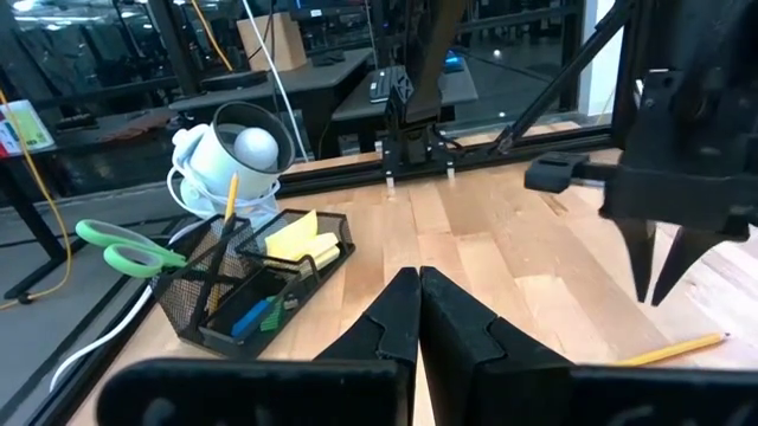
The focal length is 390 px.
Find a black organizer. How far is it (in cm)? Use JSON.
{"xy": [230, 277], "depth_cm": 40.7}
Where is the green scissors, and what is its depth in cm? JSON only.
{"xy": [135, 256], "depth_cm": 31.7}
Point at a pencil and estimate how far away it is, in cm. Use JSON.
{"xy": [682, 348], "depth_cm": 30.3}
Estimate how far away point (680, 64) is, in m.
0.21
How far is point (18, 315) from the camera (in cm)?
194.2
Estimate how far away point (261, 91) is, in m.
0.97
